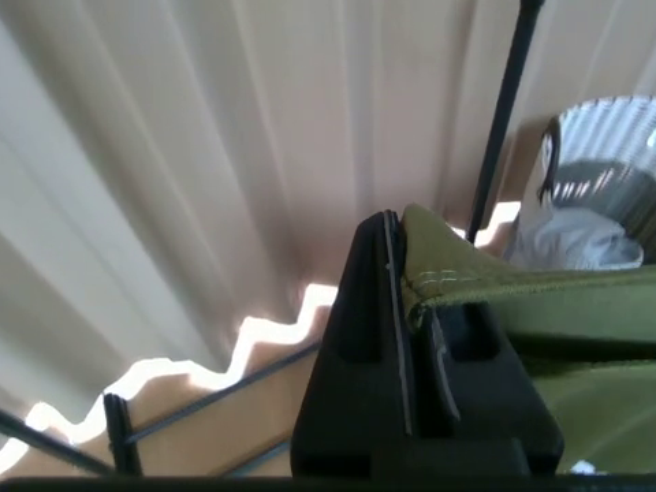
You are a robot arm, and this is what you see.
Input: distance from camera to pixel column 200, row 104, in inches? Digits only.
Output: 23.6
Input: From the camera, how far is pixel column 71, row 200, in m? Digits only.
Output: 0.612
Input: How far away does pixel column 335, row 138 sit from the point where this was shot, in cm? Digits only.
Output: 74.8
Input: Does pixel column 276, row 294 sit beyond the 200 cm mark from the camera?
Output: nope
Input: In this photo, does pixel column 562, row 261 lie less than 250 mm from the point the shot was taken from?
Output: nope
